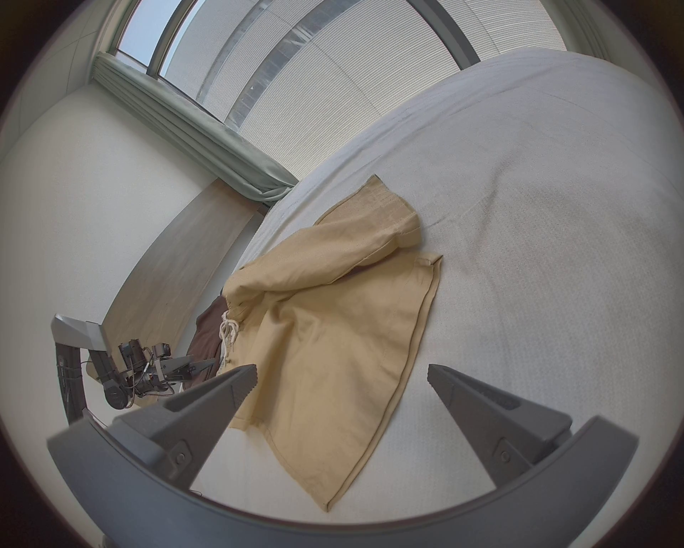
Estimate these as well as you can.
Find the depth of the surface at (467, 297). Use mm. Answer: Looks like 110 mm.
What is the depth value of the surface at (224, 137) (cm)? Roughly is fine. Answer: I'd say 89 cm.
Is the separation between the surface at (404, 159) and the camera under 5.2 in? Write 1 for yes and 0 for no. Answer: 0
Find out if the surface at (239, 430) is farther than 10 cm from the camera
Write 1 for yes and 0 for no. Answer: 1
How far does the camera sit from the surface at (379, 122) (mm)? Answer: Depth: 675 mm.
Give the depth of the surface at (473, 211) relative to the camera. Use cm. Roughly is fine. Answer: Maybe 14 cm.
